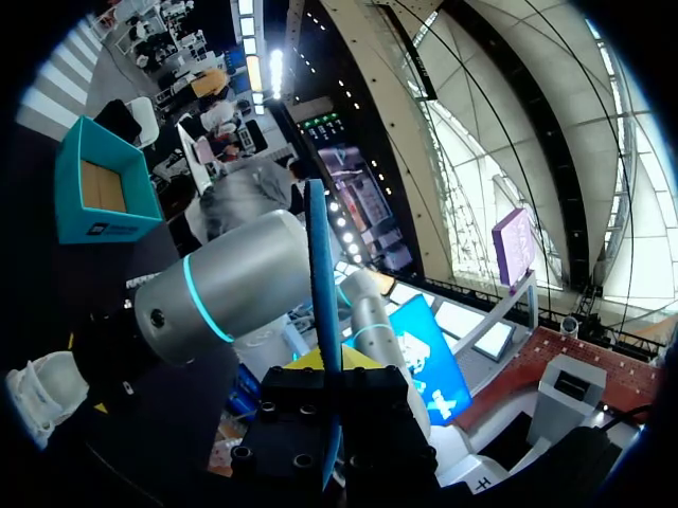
**Question:** Measure how far point <478, 292> and point <461, 260> are from each other. [m] Reply in plain English.
**Answer:** Going straight from point <478, 292> to point <461, 260> covers 1.38m.

**Question:** Measure how far point <172, 129> and point <428, 379> are from each other. [m] Reply in plain English.
**Answer:** Going straight from point <172, 129> to point <428, 379> covers 2.70m.

**Question:** Measure how far point <389, 124> and point <282, 354> are from each other. [m] Reply in plain English.
**Answer:** Going straight from point <389, 124> to point <282, 354> covers 5.78m.

**Question:** What's the camera depth reading for point <389, 124> in m? Reply in plain English.
**Answer:** Point <389, 124> sits 4.78m from the camera.

**Question:** Is it more than 0.8m from the camera to point <428, 379>?
**Answer:** Yep.

**Question:** Given point <478, 292> and point <410, 134>, return the one closer to the camera. Reply in plain English.
**Answer:** Of point <478, 292> and point <410, 134>, nearest the camera position is point <478, 292>.

